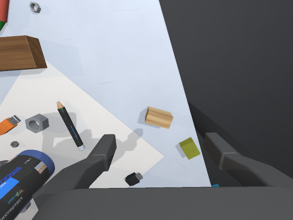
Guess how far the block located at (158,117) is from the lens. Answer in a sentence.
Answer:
The distance between the lens and the block located at (158,117) is 191 millimetres.
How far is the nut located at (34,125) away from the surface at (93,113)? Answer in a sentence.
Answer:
The surface at (93,113) lies at a distance from the nut located at (34,125) of about 98 millimetres.
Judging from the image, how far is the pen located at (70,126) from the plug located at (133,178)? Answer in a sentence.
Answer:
The Euclidean distance from the pen located at (70,126) to the plug located at (133,178) measures 150 millimetres.
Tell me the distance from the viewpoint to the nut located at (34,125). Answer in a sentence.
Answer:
The z-distance from the camera to the nut located at (34,125) is 209 millimetres.
